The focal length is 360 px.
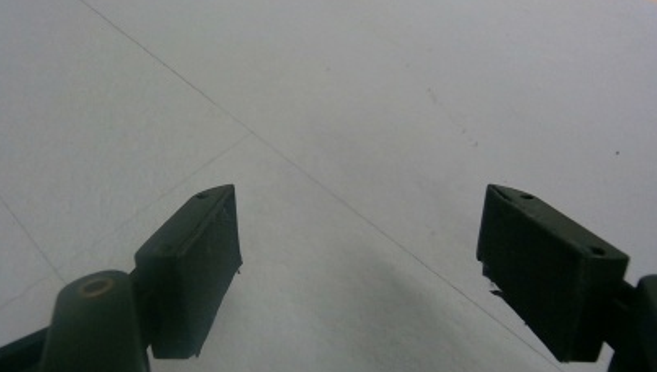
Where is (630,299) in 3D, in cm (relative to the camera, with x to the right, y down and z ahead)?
(5.5, 2.1, 6.4)

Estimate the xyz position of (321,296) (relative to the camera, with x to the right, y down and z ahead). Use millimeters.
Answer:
(-2, 41, 131)

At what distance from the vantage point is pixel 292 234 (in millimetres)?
143

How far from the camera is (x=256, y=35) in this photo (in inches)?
8.30

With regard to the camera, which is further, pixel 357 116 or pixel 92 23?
pixel 92 23

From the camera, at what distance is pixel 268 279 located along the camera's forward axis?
132mm

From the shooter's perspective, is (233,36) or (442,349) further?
(233,36)

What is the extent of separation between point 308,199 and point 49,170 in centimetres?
11.1

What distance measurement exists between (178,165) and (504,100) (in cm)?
17.5

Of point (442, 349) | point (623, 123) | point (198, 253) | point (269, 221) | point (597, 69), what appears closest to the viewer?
point (198, 253)

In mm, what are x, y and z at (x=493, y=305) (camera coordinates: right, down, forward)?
(63, 46, 134)

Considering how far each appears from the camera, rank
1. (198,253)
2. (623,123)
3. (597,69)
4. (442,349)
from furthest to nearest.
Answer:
(597,69) → (623,123) → (442,349) → (198,253)

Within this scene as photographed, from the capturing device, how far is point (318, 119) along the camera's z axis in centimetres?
17.8

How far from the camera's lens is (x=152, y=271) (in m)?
0.065

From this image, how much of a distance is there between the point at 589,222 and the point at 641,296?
116 millimetres

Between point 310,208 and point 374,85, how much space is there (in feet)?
0.280

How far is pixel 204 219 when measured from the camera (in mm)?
79

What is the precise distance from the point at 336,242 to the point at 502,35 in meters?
0.190

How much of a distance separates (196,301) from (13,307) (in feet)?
0.311

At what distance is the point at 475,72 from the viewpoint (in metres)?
0.210

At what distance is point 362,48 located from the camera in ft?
0.700

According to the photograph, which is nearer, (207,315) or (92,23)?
(207,315)

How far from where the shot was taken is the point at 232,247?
0.313 feet
